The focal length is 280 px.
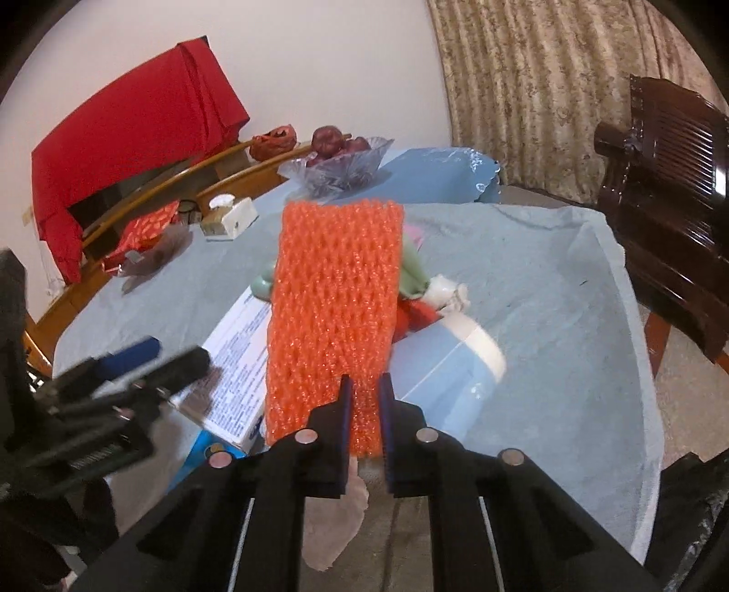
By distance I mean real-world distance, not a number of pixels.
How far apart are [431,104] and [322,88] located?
94.9 centimetres

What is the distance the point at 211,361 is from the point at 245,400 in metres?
0.030

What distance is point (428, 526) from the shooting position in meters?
0.105

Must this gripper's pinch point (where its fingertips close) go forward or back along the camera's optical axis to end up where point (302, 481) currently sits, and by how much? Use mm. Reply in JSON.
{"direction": "back", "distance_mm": 66}

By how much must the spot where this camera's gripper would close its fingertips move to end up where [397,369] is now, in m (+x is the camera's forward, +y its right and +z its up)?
(0.002, 0.015, 0.008)

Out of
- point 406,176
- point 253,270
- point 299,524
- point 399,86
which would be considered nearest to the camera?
point 299,524

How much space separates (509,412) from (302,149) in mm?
1374

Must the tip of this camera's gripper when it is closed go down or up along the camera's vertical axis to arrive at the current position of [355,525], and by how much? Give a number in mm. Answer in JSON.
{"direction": "down", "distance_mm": 72}

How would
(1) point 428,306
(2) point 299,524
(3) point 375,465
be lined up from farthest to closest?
(1) point 428,306
(3) point 375,465
(2) point 299,524

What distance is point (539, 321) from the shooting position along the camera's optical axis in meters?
0.181

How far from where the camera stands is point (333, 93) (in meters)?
1.390

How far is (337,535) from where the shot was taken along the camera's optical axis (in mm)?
108

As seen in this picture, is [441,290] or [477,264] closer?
[441,290]

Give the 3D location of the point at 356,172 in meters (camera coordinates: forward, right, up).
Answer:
(0.507, -0.015, 0.273)

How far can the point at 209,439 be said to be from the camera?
6.39 inches

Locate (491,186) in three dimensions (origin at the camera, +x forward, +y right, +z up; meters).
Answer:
(0.731, 0.387, 0.380)

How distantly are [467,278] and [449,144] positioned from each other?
7.820 feet

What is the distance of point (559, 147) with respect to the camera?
1.295 meters

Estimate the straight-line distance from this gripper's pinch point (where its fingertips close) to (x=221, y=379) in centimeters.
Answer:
8.6

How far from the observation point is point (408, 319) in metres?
0.190

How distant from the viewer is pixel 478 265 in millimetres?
244

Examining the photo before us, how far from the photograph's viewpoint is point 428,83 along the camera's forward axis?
1.647 metres

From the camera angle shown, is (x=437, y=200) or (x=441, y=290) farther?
(x=437, y=200)

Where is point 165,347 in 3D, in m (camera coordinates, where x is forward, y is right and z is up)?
(0.276, -0.242, -0.045)

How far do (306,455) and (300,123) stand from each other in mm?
1817

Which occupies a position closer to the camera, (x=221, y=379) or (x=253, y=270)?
(x=221, y=379)

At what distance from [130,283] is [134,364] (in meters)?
0.593
